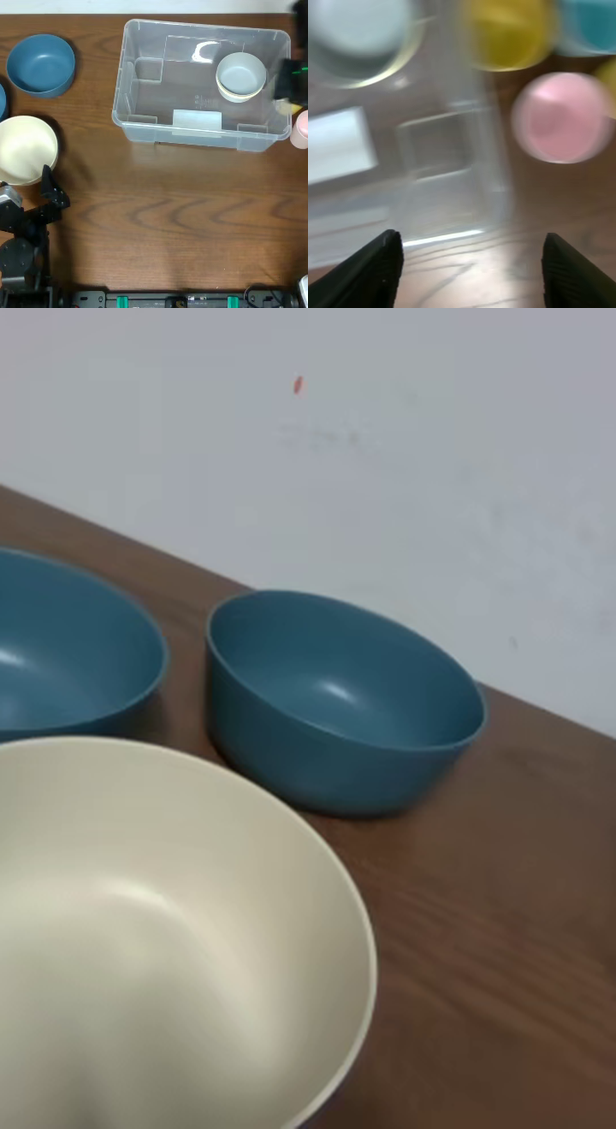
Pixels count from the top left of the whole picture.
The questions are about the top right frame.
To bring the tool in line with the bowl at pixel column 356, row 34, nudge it left.
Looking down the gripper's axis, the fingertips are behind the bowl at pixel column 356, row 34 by 24.5 centimeters.
